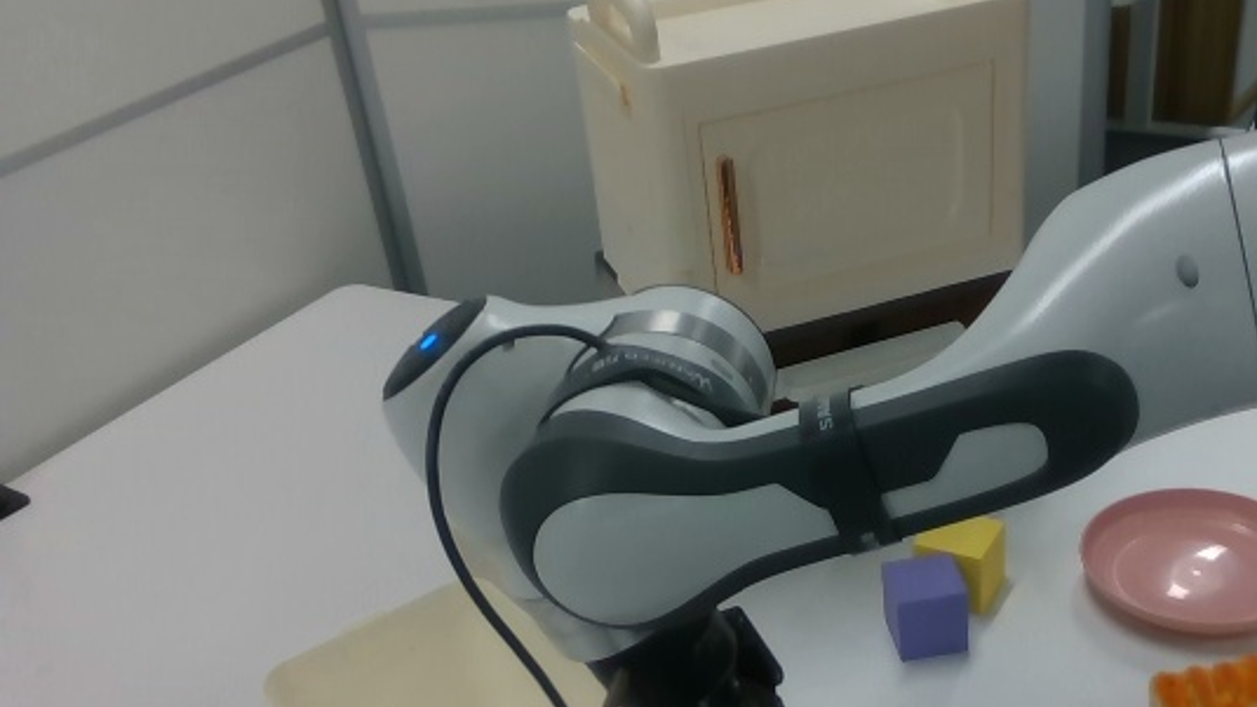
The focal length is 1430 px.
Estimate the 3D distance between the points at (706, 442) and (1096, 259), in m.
0.17
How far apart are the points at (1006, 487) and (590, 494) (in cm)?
16.1
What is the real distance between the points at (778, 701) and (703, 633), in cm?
12.0
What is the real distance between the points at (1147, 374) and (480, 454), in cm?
29.8
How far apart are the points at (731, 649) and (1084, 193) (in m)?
0.31
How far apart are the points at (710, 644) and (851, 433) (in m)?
0.23
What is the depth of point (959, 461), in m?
0.55
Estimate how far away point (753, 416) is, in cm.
63.4
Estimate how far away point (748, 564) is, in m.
0.57
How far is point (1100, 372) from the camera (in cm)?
53.5
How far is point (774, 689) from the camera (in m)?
0.85
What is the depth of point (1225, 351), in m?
0.55
